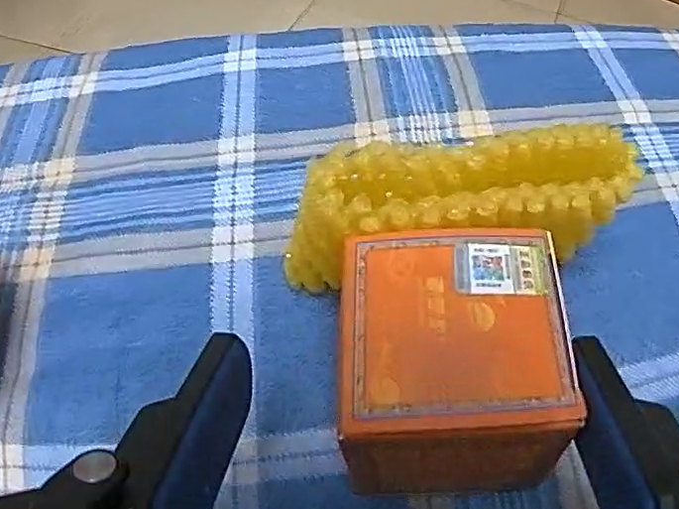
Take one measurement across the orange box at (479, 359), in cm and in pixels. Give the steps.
Actual size ≈ 4.2 cm
Endpoints: (340, 363), (571, 358)
Size in the image = √((571 − 340)² + (363 − 358)²) = 231 px
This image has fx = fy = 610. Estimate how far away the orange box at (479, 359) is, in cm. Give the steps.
Depth = focal length × actual size / size in the image = 610 × 4.2 / 231 = 11.1 cm
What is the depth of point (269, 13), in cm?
122.2
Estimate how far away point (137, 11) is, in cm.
122.2
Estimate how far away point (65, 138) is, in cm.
20.0
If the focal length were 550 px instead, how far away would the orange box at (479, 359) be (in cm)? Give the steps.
Depth = focal length × actual size / size in the image = 550 × 4.2 / 231 = 10.0 cm
